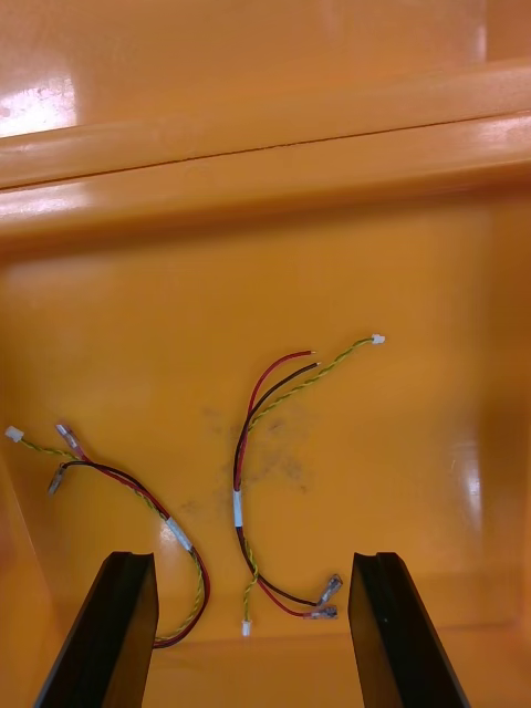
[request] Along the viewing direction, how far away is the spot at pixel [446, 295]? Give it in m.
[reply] It's roughly 0.216 metres from the lens.
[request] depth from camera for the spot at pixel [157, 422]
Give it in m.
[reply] It's 0.240 metres away.
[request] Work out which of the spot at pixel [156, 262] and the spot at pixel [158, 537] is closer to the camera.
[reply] The nearer one is the spot at pixel [156, 262].
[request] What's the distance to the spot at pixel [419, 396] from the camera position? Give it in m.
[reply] I'd estimate 0.232 metres.
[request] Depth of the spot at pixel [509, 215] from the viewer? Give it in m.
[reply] 0.204 metres.
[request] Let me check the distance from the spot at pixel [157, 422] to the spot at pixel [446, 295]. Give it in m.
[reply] Around 0.165 metres, point to point.
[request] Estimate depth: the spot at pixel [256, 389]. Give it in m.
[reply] Looks like 0.233 metres.
